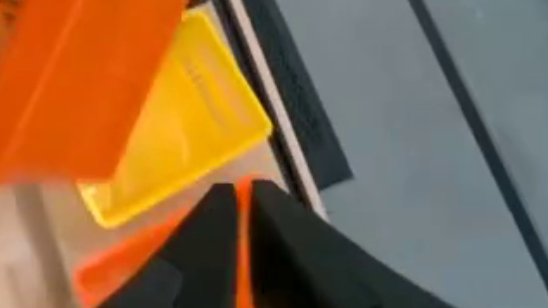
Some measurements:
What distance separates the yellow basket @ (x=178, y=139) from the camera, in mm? 441 mm
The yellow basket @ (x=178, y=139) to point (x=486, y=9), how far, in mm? 2136 mm
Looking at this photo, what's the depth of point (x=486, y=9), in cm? 229.4 cm
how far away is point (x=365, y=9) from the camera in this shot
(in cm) 195.7 cm
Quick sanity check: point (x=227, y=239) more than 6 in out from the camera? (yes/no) no
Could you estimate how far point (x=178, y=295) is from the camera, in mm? 62 mm
